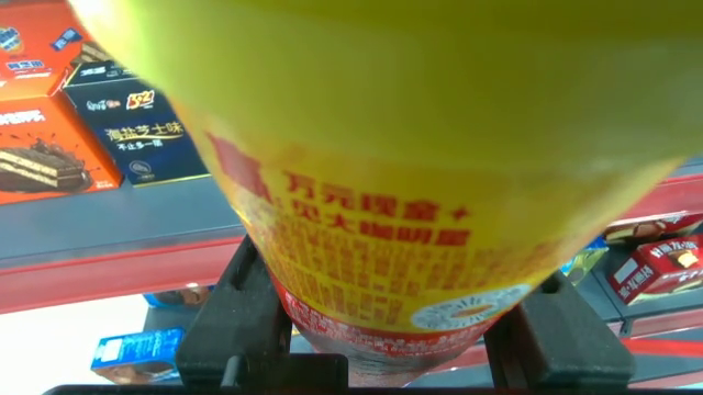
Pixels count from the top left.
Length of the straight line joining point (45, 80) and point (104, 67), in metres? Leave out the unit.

0.045

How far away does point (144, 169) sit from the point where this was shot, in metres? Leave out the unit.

0.312

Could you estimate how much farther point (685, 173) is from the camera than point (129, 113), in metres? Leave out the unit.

0.053

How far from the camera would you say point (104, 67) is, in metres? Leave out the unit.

0.266

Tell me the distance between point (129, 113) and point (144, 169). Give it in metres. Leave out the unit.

0.056

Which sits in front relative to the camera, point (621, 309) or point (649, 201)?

point (649, 201)

